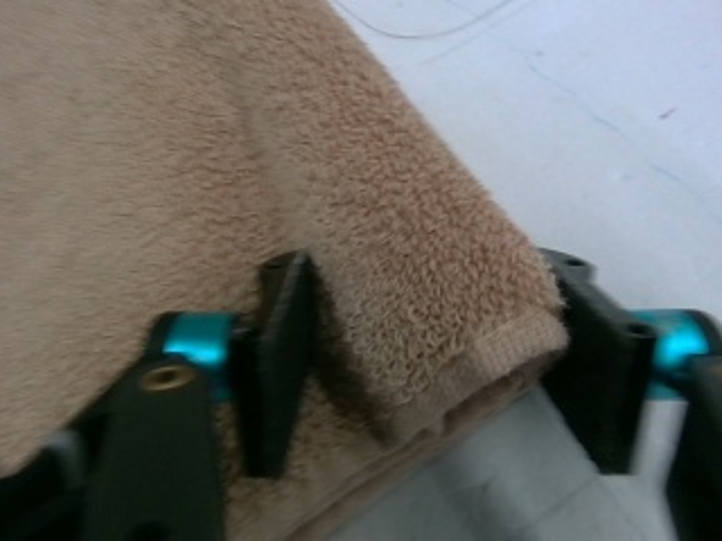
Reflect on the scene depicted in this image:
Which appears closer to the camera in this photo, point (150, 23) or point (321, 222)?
point (321, 222)

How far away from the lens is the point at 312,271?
10.0cm

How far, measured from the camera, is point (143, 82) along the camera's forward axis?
183 mm

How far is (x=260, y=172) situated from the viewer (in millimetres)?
137

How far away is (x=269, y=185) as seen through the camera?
13.1 cm

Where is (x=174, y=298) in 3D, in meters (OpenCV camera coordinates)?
(-0.049, 0.007, 0.129)

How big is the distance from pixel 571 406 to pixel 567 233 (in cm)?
6.1

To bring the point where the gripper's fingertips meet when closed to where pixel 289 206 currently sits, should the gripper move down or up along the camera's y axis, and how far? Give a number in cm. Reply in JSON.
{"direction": "up", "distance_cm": 2.4}

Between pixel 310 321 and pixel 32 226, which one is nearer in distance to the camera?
pixel 310 321

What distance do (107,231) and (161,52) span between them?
0.244 ft

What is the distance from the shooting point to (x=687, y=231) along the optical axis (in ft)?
0.41

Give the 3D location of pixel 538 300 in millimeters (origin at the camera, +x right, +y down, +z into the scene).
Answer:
(30, 5, 83)

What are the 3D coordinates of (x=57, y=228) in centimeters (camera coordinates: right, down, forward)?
(-10.4, -1.4, 16.9)

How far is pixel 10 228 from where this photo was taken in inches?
6.85

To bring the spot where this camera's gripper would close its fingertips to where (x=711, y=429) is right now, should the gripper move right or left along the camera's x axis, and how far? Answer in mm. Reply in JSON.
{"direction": "right", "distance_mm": 36}

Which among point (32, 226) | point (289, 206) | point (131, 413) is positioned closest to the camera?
point (131, 413)

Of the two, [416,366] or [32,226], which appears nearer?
[416,366]

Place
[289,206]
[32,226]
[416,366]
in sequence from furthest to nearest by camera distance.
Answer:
1. [32,226]
2. [289,206]
3. [416,366]

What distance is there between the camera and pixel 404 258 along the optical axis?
93 mm

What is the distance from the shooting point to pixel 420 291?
0.295 ft

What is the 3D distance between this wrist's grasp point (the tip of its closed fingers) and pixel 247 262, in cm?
4.3

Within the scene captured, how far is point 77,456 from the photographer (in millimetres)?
65

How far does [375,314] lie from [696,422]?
5.2cm

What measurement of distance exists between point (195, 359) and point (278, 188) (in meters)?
0.06

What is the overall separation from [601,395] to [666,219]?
7.4 centimetres

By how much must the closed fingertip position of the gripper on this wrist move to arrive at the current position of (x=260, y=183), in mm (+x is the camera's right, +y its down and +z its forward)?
(-38, -33, 23)

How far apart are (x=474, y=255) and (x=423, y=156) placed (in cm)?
2.8
